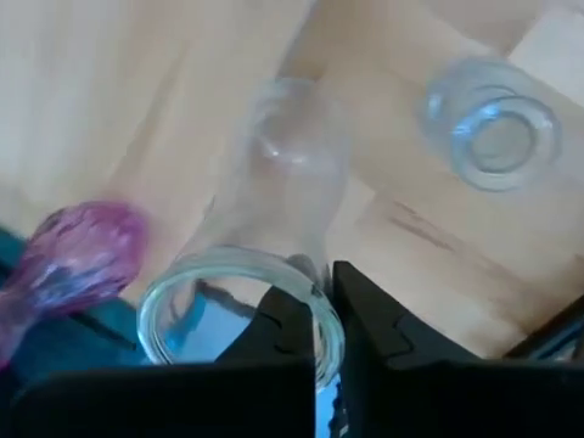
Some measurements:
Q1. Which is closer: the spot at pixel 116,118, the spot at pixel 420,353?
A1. the spot at pixel 420,353

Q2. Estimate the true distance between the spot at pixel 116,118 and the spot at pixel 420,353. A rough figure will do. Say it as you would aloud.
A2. two hundred twenty-nine millimetres

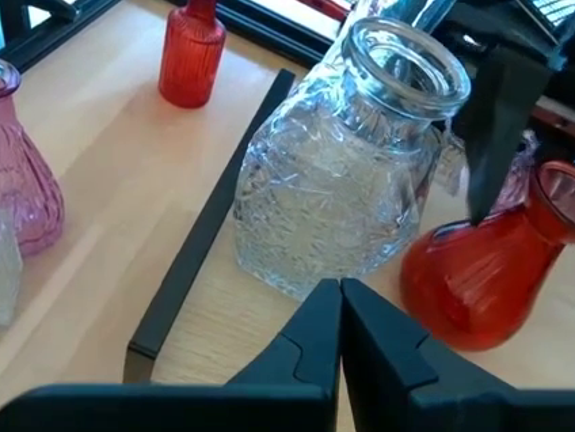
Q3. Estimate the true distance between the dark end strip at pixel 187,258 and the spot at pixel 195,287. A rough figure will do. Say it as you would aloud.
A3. thirty millimetres

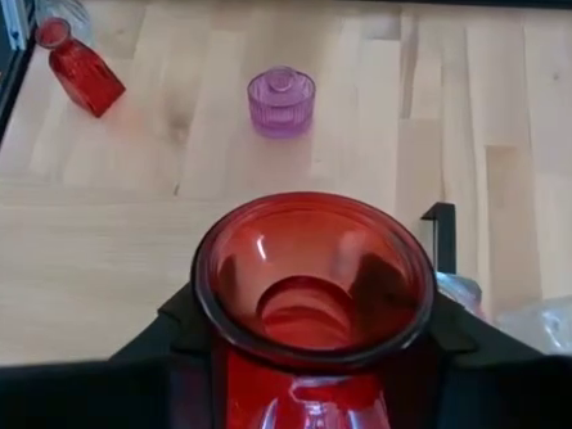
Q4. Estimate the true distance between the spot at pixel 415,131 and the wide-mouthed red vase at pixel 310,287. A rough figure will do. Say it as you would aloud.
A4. four hundred twenty-one millimetres

